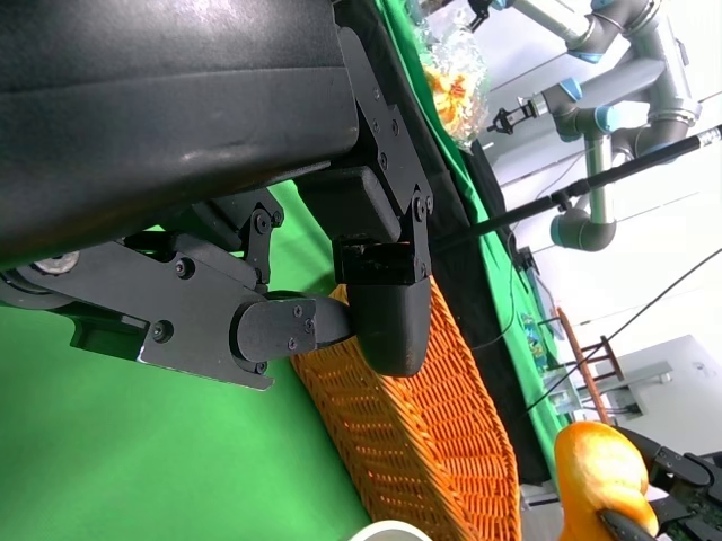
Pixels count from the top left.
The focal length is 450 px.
Report the depth value at the surface at (350, 393). In m, please. Answer in JSON.
Answer:
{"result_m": 0.31}
Need to know how much deeper the surface at (525, 257) is than the surface at (284, 237). In m, please. Answer in JSON.
Answer:
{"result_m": 1.41}
How distant is the surface at (525, 257) from the surface at (518, 74) in m? Answer in JSON.
Answer:
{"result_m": 0.74}
So how much further back is the surface at (499, 99) than the surface at (470, 519), then in m? Answer in JSON.
Answer:
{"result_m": 1.41}
The surface at (667, 221) — depth in m? Answer in JSON.
Answer:
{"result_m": 1.91}
Does the surface at (518, 74) lie beyond 0.7 metres of the camera? Answer in JSON.
Answer:
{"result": true}
Between the surface at (499, 99) and the surface at (470, 519), how far is it in m? Answer in JSON.
Answer:
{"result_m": 1.75}
